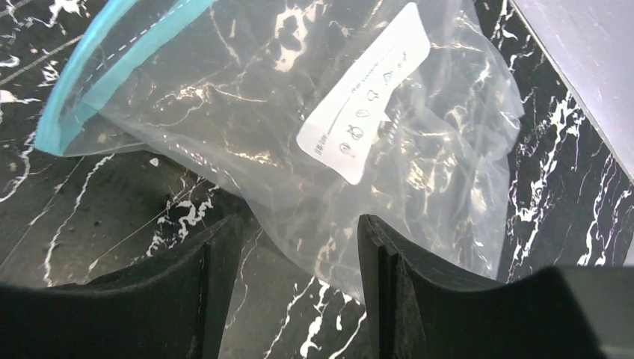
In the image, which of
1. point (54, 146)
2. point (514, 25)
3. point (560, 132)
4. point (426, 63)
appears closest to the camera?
point (54, 146)

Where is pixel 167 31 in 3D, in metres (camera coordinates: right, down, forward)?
(-0.080, -0.081, 0.172)

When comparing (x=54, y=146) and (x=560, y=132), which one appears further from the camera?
(x=560, y=132)

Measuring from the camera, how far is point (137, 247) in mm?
174

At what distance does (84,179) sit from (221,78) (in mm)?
89

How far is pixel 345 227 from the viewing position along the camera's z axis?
0.23 metres

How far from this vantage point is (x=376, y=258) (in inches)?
4.21

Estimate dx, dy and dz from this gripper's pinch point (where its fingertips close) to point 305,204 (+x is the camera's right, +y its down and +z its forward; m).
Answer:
(0.000, -0.003, 0.068)

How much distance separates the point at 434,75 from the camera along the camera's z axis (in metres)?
0.26

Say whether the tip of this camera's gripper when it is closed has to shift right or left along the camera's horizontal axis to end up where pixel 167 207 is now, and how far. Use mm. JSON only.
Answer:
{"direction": "left", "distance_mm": 75}

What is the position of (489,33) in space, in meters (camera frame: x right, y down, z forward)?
(0.155, -0.135, 0.289)

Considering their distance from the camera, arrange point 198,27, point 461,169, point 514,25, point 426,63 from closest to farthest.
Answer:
point 198,27
point 426,63
point 461,169
point 514,25

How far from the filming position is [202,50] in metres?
0.18

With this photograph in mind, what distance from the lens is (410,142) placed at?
25.6 centimetres

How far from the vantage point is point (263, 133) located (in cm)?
20.1

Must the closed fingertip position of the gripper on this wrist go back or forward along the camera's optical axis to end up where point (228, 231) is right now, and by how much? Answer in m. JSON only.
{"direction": "back", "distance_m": 0.027}

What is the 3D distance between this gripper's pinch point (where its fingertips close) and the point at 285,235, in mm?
66

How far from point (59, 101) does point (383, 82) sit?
0.19m

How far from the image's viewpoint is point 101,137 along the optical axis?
0.534 ft

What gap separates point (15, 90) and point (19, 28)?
0.03m

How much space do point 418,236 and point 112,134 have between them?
225 mm

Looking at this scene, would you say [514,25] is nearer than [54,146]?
No

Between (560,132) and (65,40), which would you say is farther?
(560,132)

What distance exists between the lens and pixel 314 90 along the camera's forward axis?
215 millimetres

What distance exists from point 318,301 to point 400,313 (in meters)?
0.15

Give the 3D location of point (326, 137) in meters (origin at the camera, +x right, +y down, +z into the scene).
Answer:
(0.006, -0.031, 0.221)

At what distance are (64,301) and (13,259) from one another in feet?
0.51
